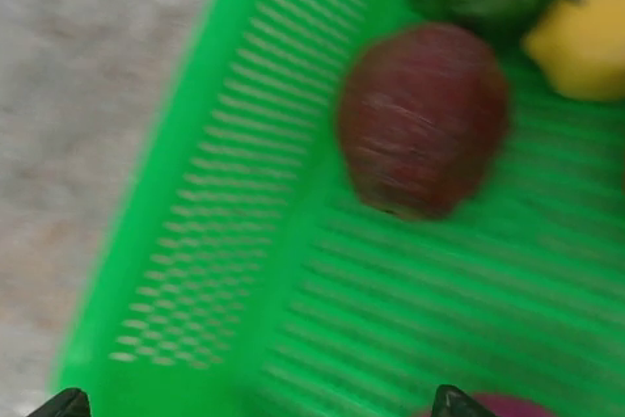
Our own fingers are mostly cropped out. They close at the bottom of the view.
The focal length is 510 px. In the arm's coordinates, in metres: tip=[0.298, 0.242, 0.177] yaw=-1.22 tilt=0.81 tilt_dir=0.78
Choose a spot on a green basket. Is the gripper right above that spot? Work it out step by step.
Green basket: pixel (271, 324)
Where the gripper would land: (399, 385)
Offset right in the picture: about -0.062 m
Offset up in the picture: about 0.030 m
Picture right, in the arm's axes = (cos(yaw), sin(yaw)) = (cos(-1.22), sin(-1.22)) = (0.344, -0.939)
Picture up, in the arm's axes = (-sin(yaw), cos(yaw)) = (0.939, 0.344)
Move = offset right * picture right + offset up * picture up = -0.062 * (0.344, -0.939) + 0.030 * (0.939, 0.344) = (0.007, 0.069) m
Goal = tip + move = (0.298, 0.242) + (0.007, 0.069) = (0.305, 0.311) m
Length of the move = sqrt(0.007^2 + 0.069^2) = 0.069 m
Lined up (within 0.02 m)? 0.069 >= 0.02, so no
